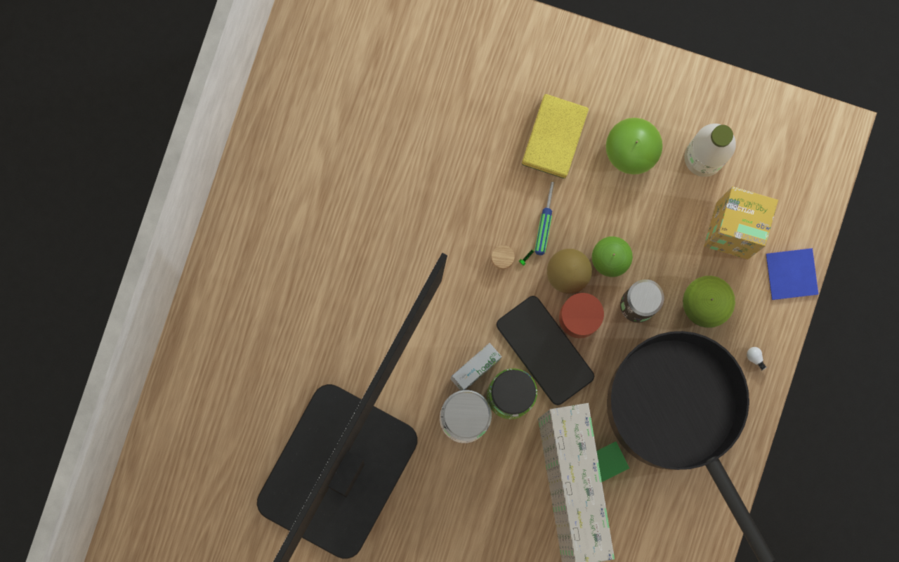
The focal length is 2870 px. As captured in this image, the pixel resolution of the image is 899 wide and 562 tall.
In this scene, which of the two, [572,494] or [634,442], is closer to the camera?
[572,494]

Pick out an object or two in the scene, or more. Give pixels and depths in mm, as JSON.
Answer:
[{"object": "sponge", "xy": [555, 136], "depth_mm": 4236}, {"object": "box", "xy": [475, 367], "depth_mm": 4157}]

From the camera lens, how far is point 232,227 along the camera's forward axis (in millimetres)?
4249

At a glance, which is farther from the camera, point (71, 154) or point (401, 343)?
point (71, 154)

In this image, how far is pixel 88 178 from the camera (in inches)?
200.82

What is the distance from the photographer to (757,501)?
507.7 cm

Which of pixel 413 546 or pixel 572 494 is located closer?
pixel 572 494

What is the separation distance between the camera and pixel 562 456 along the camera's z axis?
12.891ft

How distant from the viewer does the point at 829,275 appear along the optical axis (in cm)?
511.6

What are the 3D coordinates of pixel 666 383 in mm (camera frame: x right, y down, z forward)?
(321, 151, 4239)

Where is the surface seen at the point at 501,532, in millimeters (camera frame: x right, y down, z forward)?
(77, 369, 4218)

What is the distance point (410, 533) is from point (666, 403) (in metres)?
0.42

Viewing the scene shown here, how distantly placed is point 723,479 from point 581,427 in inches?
11.40

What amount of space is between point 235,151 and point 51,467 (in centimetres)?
102.4

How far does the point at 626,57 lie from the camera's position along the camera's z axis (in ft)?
14.06

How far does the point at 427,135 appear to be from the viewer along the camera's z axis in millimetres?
4268

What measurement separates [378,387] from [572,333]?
45.9cm

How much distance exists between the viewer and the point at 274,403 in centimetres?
422.7
